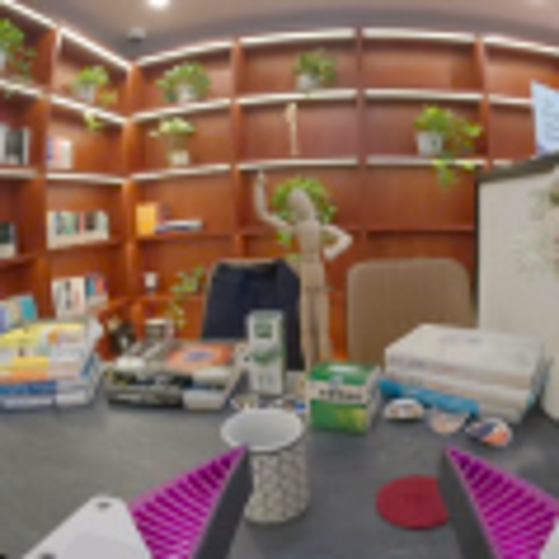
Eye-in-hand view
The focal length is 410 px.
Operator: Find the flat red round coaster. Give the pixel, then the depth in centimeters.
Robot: 411,504, 35 cm
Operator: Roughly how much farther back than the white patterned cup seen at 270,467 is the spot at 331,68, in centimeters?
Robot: 196 cm farther.
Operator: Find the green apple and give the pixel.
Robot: The camera can't see the green apple from here.
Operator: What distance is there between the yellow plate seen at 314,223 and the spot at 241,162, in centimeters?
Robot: I don't see the yellow plate anywhere in the frame.
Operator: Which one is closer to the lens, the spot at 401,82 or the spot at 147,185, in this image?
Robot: I'd say the spot at 401,82.
